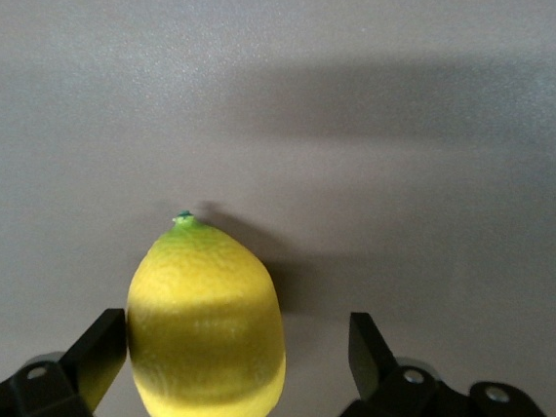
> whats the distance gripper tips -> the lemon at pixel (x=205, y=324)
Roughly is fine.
About 4 cm.
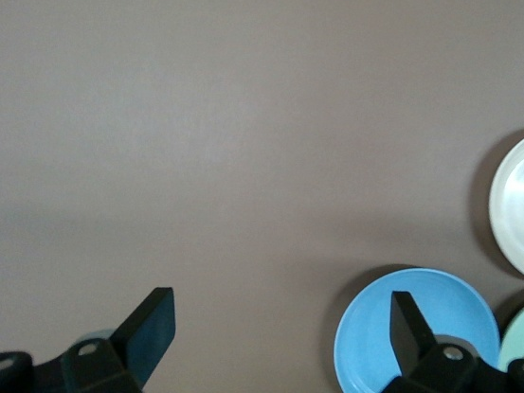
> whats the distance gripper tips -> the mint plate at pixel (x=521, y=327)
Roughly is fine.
About 41 cm.
